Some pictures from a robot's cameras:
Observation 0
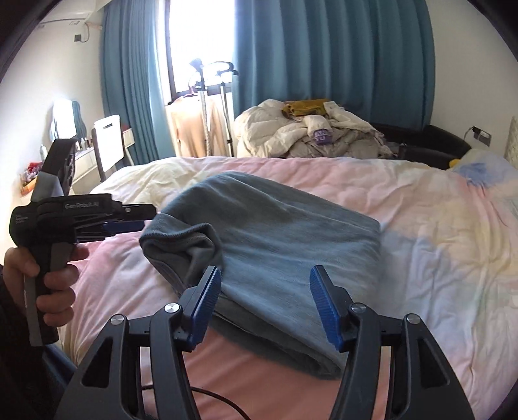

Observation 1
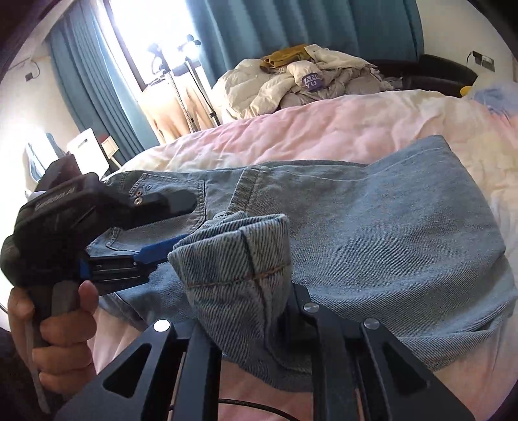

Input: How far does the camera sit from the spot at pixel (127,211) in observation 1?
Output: 9.9 centimetres.
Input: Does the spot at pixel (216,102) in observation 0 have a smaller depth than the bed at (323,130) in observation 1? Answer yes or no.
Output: No.
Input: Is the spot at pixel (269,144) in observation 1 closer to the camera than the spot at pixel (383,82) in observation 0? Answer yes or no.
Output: Yes.
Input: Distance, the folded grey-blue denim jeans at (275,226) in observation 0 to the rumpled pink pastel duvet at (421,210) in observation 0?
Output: 39.8 centimetres.
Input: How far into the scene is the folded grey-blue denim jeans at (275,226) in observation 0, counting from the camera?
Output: 30.7 centimetres.
